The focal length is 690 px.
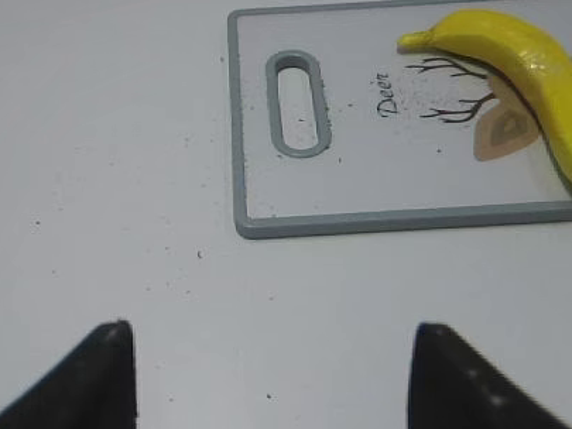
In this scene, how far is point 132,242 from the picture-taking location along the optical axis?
1.370ft

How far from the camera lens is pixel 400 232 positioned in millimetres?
421

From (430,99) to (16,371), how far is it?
0.32 meters

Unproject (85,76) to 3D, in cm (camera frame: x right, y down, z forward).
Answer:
(-15.1, -10.3, 51.3)

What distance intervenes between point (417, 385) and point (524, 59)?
1.302 ft

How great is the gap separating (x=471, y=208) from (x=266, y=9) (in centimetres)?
24.2

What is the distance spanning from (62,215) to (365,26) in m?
0.27

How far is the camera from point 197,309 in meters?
0.39

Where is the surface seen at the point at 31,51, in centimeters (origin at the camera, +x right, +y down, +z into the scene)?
(-19.8, -12.7, 53.1)

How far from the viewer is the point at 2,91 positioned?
19.83 inches

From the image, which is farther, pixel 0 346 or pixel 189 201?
pixel 189 201

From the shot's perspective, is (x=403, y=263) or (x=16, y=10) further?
(x=16, y=10)

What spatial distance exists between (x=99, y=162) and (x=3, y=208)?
6.7 centimetres

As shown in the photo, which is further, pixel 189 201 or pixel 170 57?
pixel 170 57

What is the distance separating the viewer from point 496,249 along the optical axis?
41.4 centimetres

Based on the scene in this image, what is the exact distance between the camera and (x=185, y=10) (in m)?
0.56

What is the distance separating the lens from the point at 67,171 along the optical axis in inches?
17.86

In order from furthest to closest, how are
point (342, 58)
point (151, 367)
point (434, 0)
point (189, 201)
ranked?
point (434, 0) → point (342, 58) → point (189, 201) → point (151, 367)

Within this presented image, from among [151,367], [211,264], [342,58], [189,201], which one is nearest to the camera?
[151,367]

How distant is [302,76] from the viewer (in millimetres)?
507

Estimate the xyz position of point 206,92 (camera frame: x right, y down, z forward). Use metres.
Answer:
(-0.058, -0.089, 0.500)

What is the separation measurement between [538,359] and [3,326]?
0.29 metres

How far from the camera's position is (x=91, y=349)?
104mm
